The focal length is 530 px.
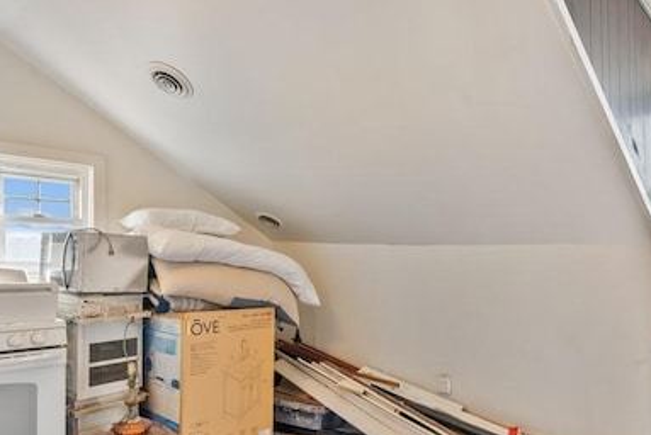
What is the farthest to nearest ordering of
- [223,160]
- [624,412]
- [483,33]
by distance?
[223,160], [624,412], [483,33]

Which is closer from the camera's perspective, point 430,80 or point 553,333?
point 430,80

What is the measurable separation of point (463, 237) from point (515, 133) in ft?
3.00

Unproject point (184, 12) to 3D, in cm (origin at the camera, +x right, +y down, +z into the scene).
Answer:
(-60, -86, 236)

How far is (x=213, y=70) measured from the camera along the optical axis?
261cm

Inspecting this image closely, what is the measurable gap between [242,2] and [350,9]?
18.2 inches

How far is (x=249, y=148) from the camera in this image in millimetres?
3101

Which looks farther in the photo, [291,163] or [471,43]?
[291,163]

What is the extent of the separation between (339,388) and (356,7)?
2054mm

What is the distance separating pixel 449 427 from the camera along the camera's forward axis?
282 cm

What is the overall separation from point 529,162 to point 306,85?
3.51 ft

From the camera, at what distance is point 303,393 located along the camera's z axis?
335 cm

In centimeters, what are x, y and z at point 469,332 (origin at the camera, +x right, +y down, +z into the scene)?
(87, 69, 310)

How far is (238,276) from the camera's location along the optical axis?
9.82 ft

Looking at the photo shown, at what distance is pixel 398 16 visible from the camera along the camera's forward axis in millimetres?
2007

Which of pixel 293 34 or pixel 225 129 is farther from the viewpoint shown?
pixel 225 129

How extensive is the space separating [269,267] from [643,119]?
214cm

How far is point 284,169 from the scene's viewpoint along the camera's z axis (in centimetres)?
316

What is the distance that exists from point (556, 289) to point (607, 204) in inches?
23.0

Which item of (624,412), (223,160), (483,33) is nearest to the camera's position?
(483,33)

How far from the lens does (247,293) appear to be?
3.00 metres

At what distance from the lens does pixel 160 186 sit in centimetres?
360

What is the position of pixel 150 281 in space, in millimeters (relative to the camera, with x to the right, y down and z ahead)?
(-940, 350, 2849)
